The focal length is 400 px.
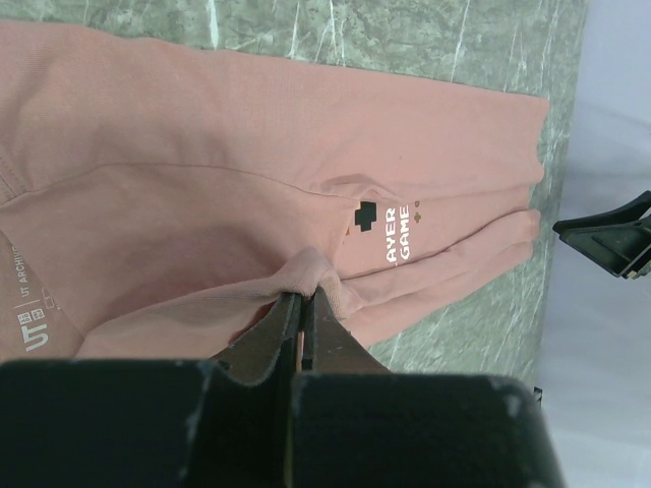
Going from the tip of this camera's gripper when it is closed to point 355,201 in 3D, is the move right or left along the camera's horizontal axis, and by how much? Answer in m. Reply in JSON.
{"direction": "right", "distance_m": 0.030}

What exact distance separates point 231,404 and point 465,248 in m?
0.449

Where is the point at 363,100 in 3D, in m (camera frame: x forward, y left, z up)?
(0.321, -0.032, 0.118)

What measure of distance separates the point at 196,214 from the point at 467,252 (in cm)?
32.5

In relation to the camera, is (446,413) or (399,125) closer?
(446,413)

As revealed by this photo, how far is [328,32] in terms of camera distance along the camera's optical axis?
0.293 meters

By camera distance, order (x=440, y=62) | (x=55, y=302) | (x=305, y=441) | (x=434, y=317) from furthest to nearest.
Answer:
(x=434, y=317), (x=440, y=62), (x=55, y=302), (x=305, y=441)

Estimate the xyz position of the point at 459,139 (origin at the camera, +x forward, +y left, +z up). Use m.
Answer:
(0.425, -0.145, 0.114)

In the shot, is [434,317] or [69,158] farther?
[434,317]

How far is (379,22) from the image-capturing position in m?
0.326

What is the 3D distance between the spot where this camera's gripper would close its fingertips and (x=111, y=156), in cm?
13.4

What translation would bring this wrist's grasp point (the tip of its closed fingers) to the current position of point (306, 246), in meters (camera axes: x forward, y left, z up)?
(0.151, 0.007, 0.018)

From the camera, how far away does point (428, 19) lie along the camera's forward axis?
36.6 cm

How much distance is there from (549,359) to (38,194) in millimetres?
842

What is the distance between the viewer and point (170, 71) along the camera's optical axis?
216mm

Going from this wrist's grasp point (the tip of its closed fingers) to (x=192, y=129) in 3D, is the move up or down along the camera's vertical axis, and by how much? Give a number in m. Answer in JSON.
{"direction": "up", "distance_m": 0.086}

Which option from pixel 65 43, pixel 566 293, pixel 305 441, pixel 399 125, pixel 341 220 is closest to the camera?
pixel 305 441

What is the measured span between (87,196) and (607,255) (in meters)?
0.544

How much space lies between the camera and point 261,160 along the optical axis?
0.265 m

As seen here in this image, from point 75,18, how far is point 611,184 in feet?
2.438

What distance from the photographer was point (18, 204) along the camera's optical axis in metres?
0.183

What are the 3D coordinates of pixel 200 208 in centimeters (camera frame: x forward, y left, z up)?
(24.4, 7.6, 2.3)

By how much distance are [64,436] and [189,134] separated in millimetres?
223

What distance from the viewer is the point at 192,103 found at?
0.751ft

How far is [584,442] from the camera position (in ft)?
2.439

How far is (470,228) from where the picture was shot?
480mm

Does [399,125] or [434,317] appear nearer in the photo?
[399,125]
